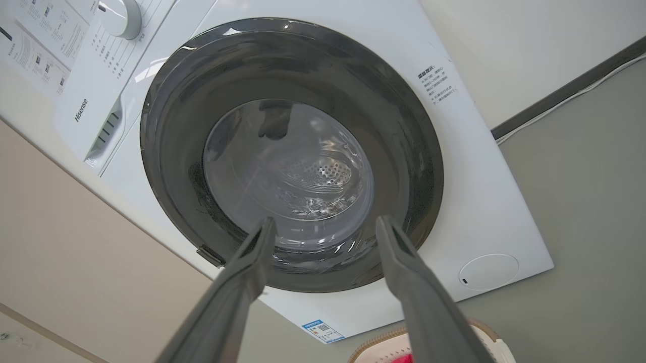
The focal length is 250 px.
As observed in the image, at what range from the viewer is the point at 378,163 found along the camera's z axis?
13.24 inches

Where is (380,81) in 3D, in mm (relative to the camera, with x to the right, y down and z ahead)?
(68, -119, 287)

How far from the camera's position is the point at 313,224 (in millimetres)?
479

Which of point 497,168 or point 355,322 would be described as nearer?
point 497,168

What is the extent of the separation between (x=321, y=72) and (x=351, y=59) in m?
0.038

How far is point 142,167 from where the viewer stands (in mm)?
429

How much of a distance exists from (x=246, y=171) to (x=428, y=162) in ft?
1.026

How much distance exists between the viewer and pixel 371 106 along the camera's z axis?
1.004 feet

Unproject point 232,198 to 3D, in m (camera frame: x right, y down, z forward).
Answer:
(-0.177, 0.031, 0.482)

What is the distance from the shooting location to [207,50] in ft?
0.967

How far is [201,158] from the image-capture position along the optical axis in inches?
16.63

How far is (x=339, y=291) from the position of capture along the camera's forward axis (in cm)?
53.5

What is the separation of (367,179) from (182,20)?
33.0cm

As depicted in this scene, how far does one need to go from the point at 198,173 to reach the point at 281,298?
34.5 centimetres

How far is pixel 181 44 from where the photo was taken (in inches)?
12.43

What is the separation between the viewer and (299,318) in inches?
24.02

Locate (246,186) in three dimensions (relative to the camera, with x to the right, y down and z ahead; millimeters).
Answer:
(-146, 8, 473)

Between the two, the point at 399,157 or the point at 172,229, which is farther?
the point at 172,229

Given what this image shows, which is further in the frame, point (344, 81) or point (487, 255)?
point (487, 255)

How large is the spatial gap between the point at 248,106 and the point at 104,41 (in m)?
0.227

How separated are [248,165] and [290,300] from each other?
33.9 cm
